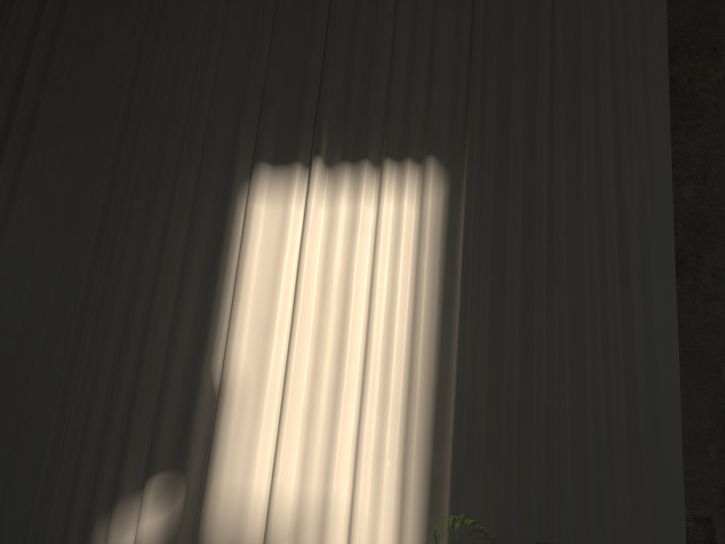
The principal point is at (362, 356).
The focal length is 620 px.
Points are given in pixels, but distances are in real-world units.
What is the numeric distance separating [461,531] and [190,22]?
18.5ft

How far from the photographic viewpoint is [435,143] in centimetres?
543

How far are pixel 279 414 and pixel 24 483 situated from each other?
239 cm

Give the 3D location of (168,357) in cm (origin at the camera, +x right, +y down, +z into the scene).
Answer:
(-169, 1, 542)

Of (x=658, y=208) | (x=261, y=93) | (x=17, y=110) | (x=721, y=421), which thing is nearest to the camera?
(x=721, y=421)

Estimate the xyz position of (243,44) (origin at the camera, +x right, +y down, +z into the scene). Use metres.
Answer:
(-1.19, -3.11, 6.22)

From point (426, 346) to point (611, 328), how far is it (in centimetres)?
140

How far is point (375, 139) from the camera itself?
5626mm

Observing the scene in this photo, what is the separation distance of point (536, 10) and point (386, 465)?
4.23m

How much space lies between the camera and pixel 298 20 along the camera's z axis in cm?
613

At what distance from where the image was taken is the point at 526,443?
4601 millimetres

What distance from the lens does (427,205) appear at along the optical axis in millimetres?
5272

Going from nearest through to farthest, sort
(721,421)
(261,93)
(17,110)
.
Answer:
(721,421) < (261,93) < (17,110)

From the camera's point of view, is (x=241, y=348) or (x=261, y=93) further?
(x=261, y=93)

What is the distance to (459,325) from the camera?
4.87 metres

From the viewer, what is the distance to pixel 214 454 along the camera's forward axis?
200 inches

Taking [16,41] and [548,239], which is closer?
[548,239]

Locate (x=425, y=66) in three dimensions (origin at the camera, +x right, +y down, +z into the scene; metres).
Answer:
(0.58, -2.66, 5.71)

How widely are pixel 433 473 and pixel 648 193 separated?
110 inches

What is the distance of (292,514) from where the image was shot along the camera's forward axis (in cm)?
490

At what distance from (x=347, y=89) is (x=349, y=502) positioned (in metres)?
3.73

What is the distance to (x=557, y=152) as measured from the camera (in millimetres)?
5145

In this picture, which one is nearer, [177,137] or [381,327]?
[381,327]
